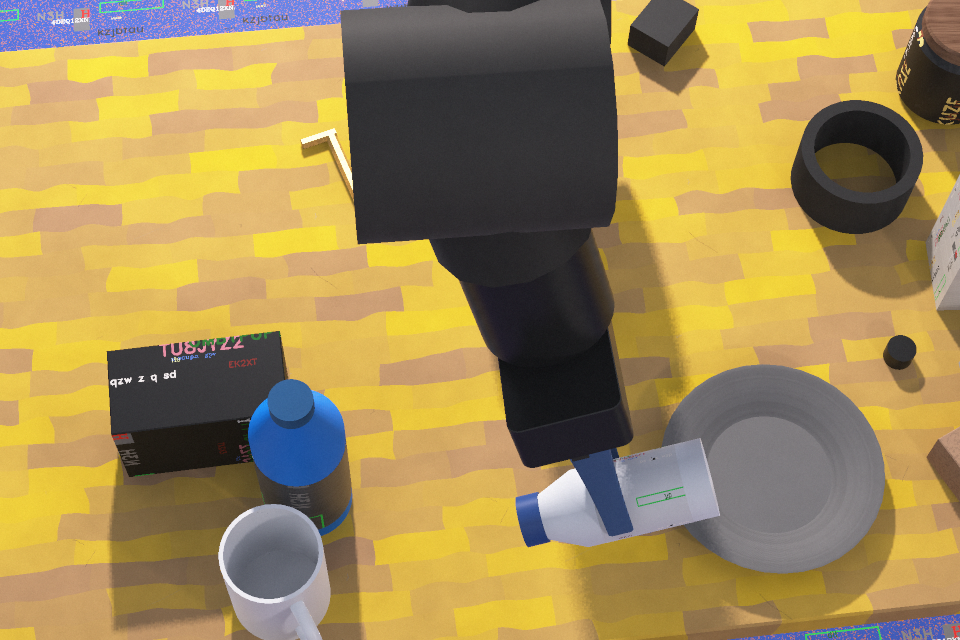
depth of the surface at (x=53, y=112)
A rough figure will do. Tell me briefly.
About 1.5 meters from the camera.
what's the real distance the plate at (x=782, y=467) to the bottle at (x=645, y=490)
A rough figure will do. Tell me briefly.
I'd say 0.3 meters.
The bottle at (x=645, y=490) is it farther from camera than the hex key at (x=336, y=152)?
No
Need depth of the plate at (x=782, y=467) from the camera. A rough figure will do. Tell me briefly.
It's 1.3 meters away.
What is the depth value of the surface at (x=46, y=3)? A rough figure will do. Tell me briefly.
I'd say 2.4 meters.
how far away is the hex key at (x=336, y=152) from the surface at (x=335, y=635)
A rough figure will do. Tell me briefly.
Somewhere around 0.4 meters.
